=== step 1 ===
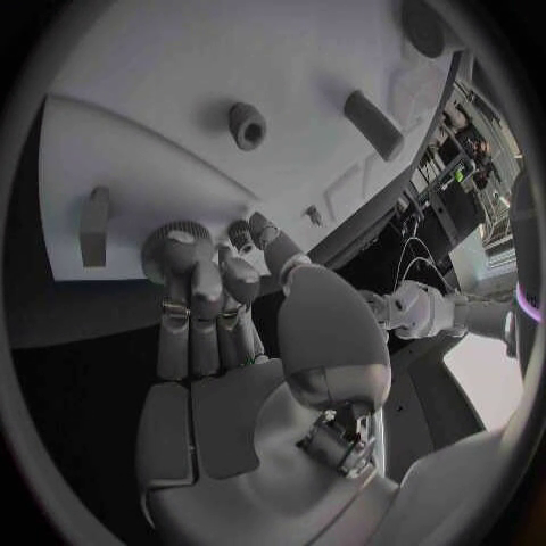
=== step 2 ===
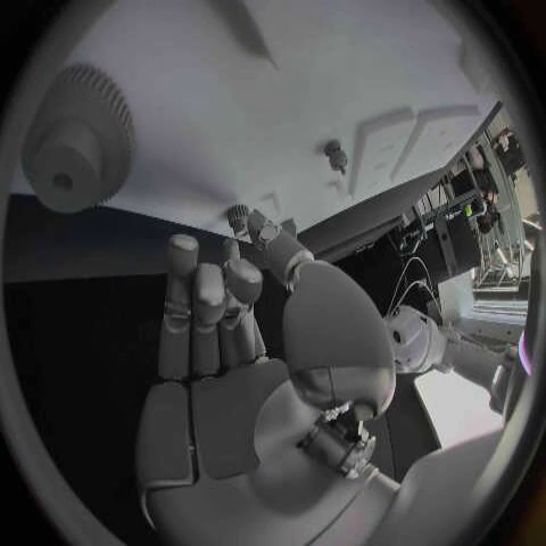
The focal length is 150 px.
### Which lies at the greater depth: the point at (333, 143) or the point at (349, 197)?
point at (349, 197)

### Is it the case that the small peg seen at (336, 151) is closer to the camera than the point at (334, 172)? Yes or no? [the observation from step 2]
Yes

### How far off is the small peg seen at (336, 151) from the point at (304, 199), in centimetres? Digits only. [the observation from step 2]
7.5

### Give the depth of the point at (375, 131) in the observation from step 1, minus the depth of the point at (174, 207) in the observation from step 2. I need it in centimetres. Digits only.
-4.6

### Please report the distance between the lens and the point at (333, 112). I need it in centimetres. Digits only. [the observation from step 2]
6.9

